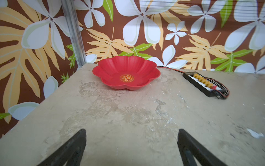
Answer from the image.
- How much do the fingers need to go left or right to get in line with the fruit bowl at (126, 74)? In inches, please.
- 0.9 inches left or so.
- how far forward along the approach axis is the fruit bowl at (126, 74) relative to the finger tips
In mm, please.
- Roughly 329 millimetres ahead of the tips.
